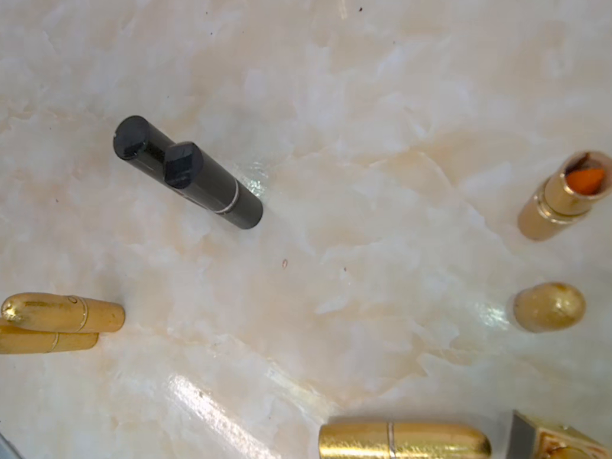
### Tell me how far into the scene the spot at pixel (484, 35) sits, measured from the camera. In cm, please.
about 22.5 cm

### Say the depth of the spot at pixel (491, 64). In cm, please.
about 22.1 cm

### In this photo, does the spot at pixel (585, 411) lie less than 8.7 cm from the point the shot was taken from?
no

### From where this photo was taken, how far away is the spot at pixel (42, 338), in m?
about 0.206 m

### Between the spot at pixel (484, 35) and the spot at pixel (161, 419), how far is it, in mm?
about 268 mm

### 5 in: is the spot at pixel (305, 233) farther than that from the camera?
yes

